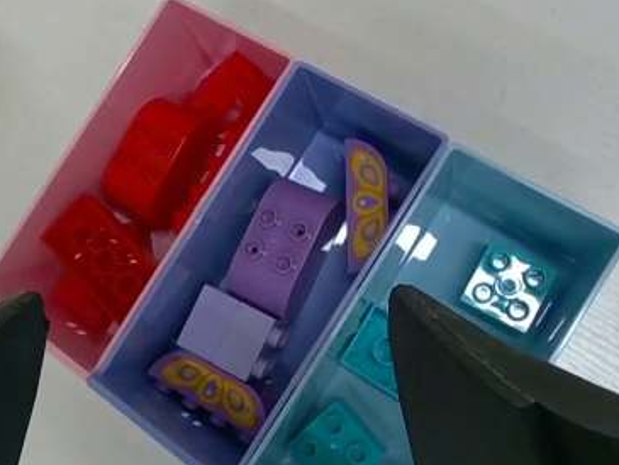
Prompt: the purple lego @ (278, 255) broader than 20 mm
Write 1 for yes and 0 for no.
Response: 1

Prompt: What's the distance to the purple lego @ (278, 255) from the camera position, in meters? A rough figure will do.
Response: Maybe 0.30 m.

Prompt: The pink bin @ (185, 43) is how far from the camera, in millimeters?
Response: That's 340 mm.

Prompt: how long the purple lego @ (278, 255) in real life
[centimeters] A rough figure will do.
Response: 6 cm end to end.

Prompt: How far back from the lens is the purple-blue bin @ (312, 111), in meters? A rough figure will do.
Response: Estimated at 0.33 m.

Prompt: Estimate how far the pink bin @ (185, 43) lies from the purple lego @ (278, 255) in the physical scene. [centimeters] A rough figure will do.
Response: approx 12 cm

